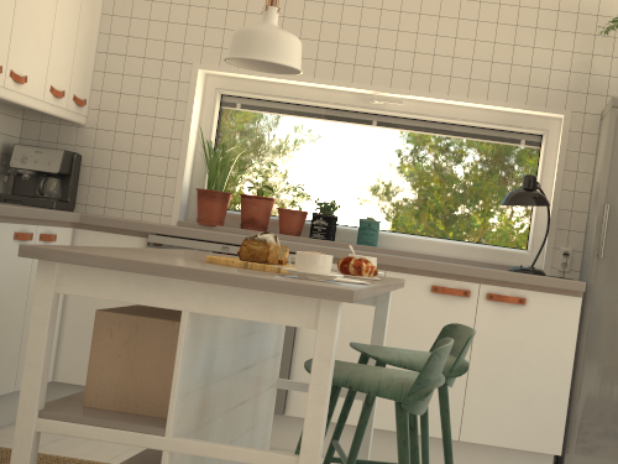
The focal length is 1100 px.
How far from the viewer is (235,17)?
18.2ft

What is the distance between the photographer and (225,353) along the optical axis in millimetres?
3044

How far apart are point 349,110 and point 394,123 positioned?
24cm

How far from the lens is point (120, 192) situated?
18.4ft

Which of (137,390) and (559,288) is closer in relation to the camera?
(137,390)

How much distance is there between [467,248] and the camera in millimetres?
5461

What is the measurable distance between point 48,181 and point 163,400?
2888mm

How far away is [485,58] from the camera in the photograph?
5.33m

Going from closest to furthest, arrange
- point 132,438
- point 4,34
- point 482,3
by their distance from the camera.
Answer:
point 132,438
point 4,34
point 482,3

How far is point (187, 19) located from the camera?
558 centimetres

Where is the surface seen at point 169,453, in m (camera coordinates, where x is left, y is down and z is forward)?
(0.32, 0.52, 2.62)

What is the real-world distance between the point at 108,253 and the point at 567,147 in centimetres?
307

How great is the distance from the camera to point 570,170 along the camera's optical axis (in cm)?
525

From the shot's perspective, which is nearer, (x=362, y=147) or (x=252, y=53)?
(x=252, y=53)

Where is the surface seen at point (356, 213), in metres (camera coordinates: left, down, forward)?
(-0.24, -0.09, 5.60)

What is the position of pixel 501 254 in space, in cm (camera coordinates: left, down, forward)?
(-96, 11, 543)

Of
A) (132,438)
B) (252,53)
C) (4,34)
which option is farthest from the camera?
(4,34)

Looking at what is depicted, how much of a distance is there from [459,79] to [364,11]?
0.58 metres

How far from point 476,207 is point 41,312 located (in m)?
3.21

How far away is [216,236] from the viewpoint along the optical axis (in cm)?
492

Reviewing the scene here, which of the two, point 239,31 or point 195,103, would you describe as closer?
point 239,31

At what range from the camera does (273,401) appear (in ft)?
12.6

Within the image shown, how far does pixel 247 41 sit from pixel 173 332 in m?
0.89
